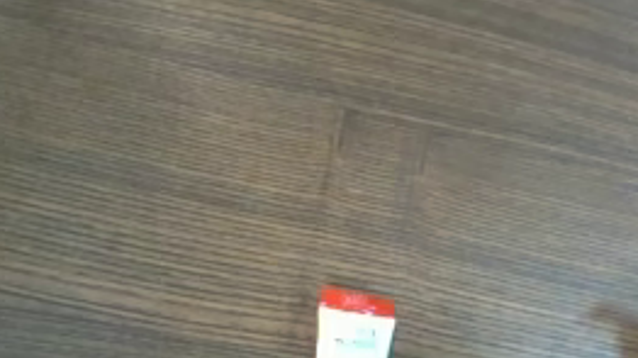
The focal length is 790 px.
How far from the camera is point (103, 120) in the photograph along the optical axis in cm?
29.0

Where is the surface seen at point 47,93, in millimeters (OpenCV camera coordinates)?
(-100, -31, 285)

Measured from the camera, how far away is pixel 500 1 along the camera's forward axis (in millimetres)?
353

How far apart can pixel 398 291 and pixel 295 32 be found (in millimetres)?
110

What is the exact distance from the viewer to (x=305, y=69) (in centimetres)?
31.9

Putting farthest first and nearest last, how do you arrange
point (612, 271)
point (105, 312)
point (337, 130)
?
point (612, 271) → point (337, 130) → point (105, 312)

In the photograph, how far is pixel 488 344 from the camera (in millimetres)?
324

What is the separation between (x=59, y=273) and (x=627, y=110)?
25.2 cm

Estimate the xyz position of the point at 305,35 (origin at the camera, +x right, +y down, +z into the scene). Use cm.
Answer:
(-0.6, -5.7, 32.2)

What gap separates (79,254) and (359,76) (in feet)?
0.433

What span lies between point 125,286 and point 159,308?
0.015 m

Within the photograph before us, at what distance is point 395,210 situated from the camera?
12.65 inches

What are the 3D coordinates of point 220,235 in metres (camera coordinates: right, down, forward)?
(-0.038, 0.021, 0.297)

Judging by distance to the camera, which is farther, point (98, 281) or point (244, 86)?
point (244, 86)

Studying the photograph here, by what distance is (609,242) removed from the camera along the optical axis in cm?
35.1

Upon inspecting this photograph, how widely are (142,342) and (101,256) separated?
0.035 m

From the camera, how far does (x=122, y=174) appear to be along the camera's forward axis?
0.289m

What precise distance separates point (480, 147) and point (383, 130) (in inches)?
1.72

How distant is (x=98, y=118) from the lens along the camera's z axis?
0.290m

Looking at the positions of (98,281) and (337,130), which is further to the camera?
(337,130)

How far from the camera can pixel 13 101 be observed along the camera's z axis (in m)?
0.281

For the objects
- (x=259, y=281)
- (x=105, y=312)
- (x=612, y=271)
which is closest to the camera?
(x=105, y=312)

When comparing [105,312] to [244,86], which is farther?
[244,86]
